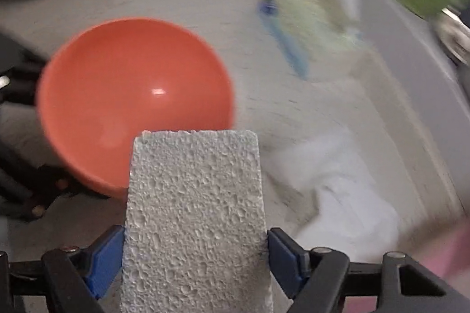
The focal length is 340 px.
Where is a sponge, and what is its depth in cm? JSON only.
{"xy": [195, 227], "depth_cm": 13.5}
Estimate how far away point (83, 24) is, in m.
0.35
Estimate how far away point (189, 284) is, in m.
0.12
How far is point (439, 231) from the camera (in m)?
0.31
